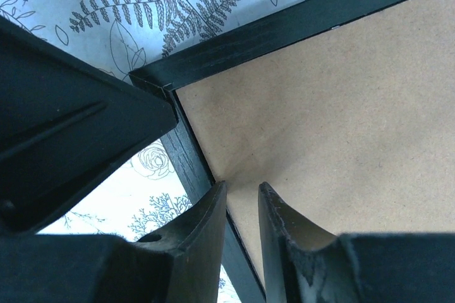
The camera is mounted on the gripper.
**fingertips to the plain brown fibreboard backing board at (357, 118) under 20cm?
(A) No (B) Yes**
B

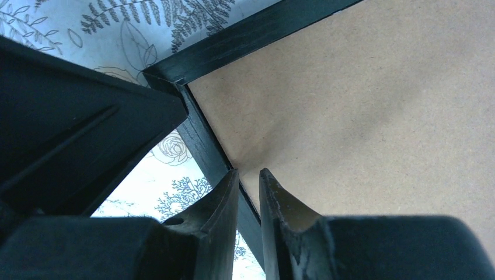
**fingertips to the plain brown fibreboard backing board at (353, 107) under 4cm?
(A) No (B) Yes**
A

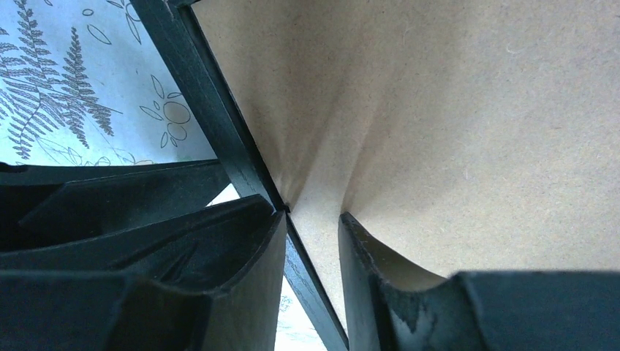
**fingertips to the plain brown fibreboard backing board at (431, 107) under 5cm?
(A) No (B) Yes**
A

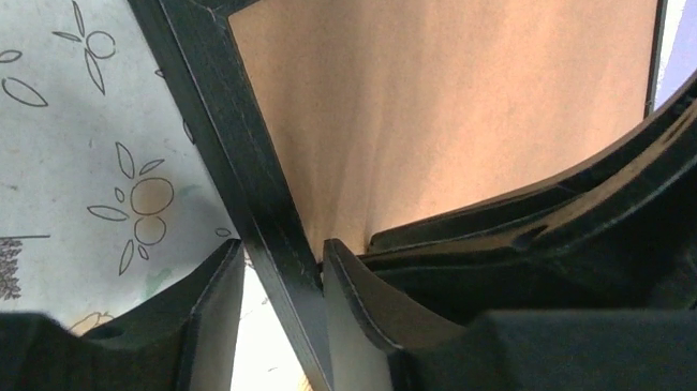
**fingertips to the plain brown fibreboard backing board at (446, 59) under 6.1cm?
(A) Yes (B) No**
B

